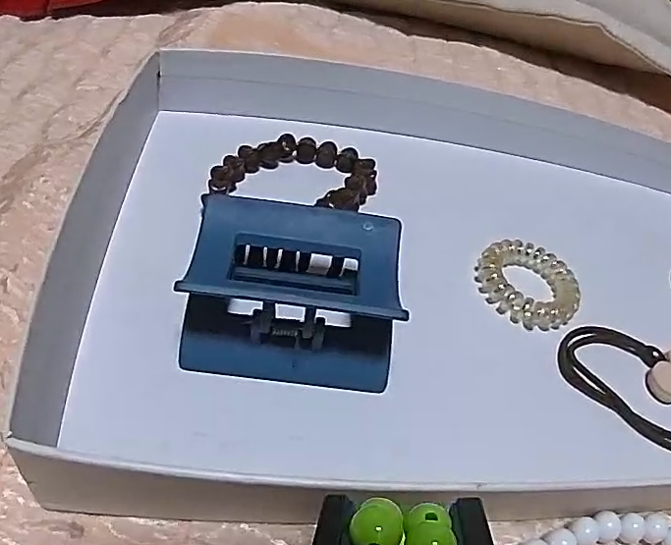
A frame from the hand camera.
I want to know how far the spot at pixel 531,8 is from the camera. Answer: about 0.401 meters
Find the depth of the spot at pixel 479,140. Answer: about 0.303 meters
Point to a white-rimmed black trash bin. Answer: no white-rimmed black trash bin in this image
